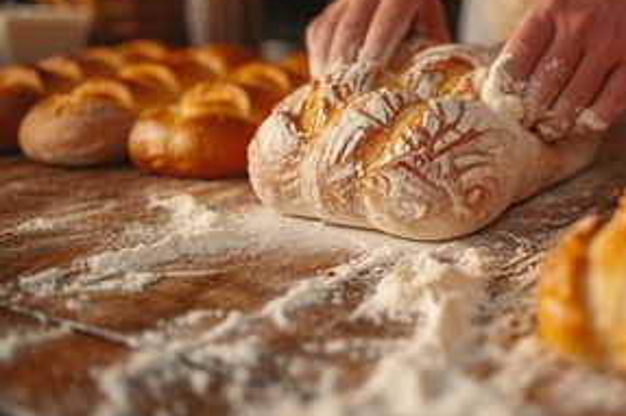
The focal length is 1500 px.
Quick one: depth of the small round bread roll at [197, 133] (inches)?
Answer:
About 51.0 in
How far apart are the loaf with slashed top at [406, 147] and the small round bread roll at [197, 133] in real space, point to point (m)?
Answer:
About 0.257 m
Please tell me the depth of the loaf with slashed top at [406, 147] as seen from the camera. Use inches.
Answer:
About 44.3 in
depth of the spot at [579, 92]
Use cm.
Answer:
About 123.7 cm
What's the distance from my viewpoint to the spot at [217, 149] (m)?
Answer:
About 1.294 m
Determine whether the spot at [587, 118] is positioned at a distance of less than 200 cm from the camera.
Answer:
Yes
